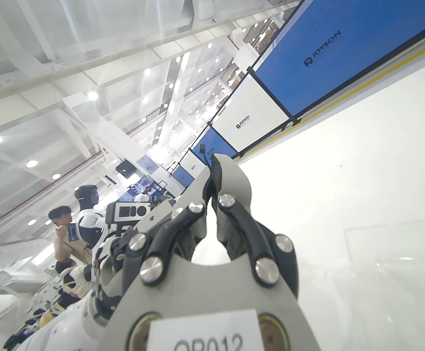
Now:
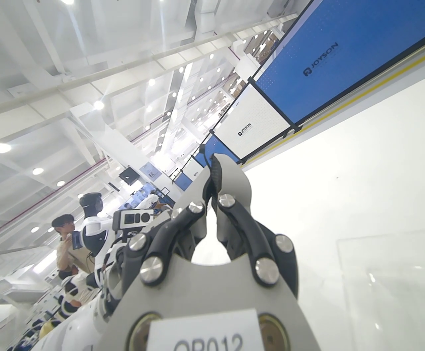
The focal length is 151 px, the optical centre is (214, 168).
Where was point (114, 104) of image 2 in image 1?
[108, 95]
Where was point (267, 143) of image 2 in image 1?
[265, 136]
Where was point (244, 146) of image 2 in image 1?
[242, 139]
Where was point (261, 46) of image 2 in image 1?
[261, 35]
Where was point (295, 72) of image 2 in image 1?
[295, 62]
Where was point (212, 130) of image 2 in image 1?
[209, 122]
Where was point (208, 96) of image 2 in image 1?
[205, 87]
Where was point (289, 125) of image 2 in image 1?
[287, 117]
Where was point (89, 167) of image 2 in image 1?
[84, 159]
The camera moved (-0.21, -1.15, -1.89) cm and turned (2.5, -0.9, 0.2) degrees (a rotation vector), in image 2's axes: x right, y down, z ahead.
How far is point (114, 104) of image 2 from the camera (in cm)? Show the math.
Same point in image 1: (108, 95)
Lens distortion: small
With the camera's turn undone = (108, 95) rotated by (-2.5, 0.9, -0.2) degrees = (113, 104)
Parallax in x = 113 - 114 = -1 px, too small to triangulate
Estimated depth ~ 612.3 cm
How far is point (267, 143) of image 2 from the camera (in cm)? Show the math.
Same point in image 1: (265, 136)
Lens distortion: small
With the camera's turn undone = (265, 136) rotated by (-2.5, 0.9, -0.2) degrees = (267, 142)
Parallax in y = 142 - 143 = -1 px, too small to triangulate
Estimated depth ~ 274.3 cm
